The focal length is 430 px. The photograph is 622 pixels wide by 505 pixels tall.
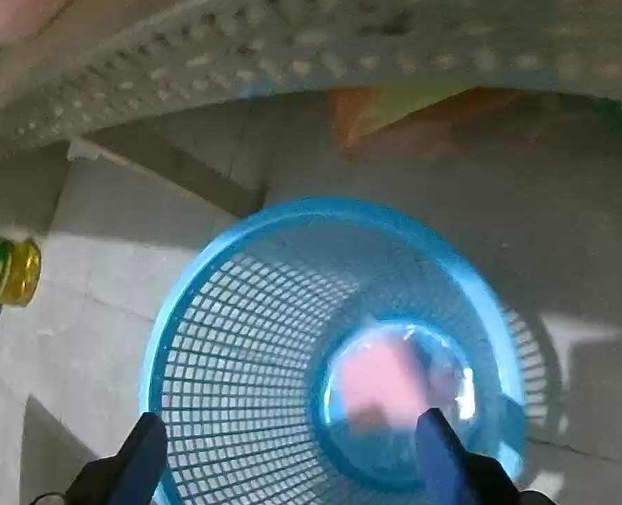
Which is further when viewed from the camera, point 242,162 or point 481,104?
point 242,162

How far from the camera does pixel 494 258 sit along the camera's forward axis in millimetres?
407

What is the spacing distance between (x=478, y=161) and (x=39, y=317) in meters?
0.91

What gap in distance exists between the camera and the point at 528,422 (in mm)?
339

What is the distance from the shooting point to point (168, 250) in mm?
643

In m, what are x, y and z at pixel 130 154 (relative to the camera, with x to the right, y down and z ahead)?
(-0.178, -0.104, 0.396)

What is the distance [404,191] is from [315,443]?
0.29 metres

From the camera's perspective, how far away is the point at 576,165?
0.39m

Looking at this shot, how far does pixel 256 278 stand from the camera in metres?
0.35

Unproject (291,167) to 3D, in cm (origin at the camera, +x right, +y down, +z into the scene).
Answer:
(-2.5, -11.5, 56.7)

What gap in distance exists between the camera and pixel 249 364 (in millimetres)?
362

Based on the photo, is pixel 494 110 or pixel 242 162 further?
pixel 242 162

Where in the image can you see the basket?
(383, 386)

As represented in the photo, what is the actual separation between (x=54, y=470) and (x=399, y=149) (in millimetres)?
829

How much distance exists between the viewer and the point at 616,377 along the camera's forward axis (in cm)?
31.2

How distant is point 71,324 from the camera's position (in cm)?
73.2

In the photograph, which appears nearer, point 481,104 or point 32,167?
point 481,104

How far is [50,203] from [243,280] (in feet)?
2.58
